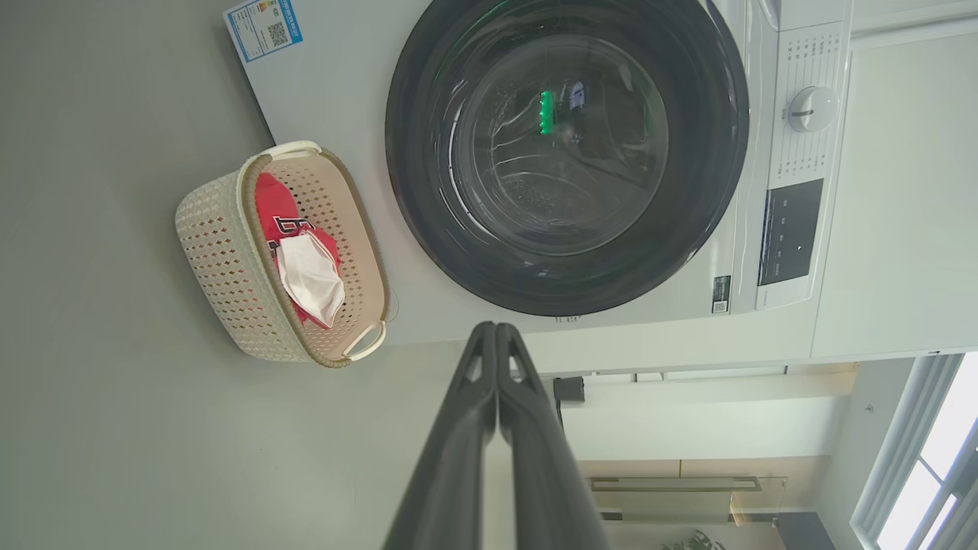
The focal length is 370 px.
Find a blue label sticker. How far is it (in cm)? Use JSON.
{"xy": [263, 20], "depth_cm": 47.8}
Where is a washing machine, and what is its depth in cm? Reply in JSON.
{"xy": [582, 142], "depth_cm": 52.4}
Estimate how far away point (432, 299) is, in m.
0.646
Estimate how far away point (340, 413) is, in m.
0.683
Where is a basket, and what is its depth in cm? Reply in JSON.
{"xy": [218, 228], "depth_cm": 38.9}
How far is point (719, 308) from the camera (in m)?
0.569
